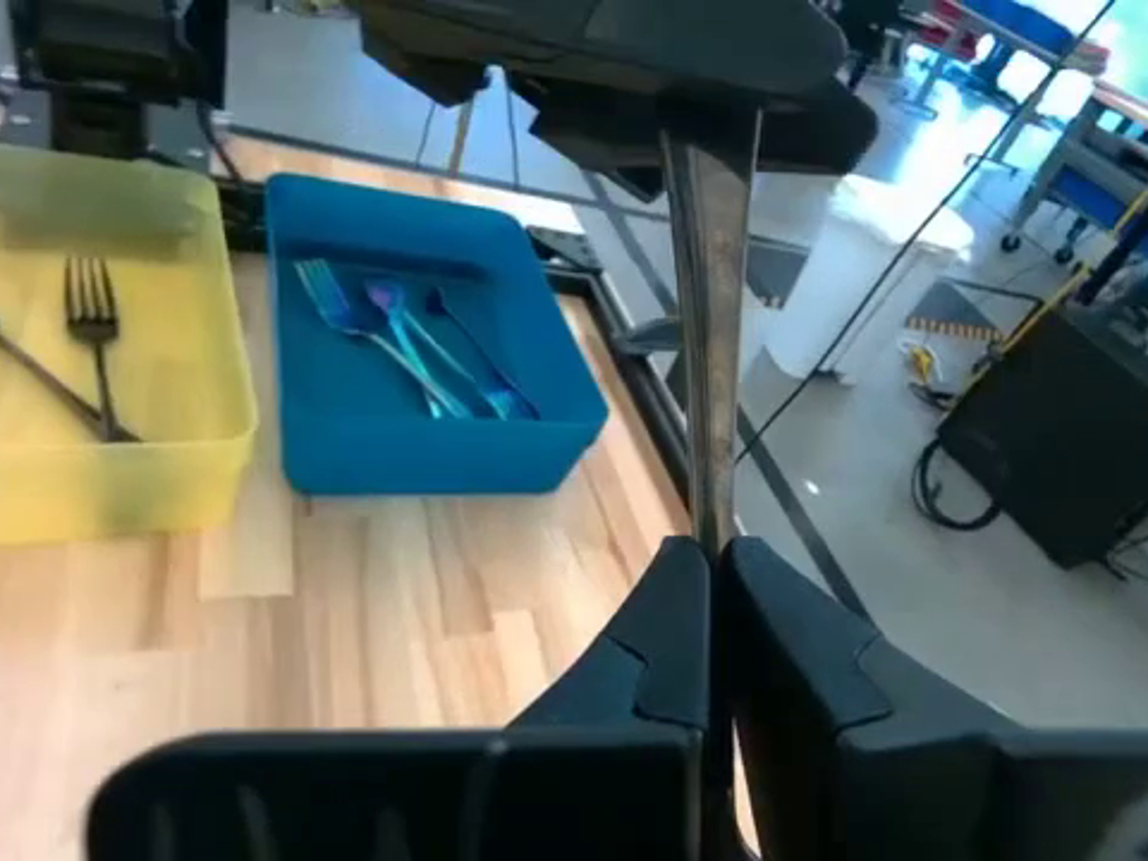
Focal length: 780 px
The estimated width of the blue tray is 0.20 metres.
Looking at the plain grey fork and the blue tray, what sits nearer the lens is the plain grey fork.
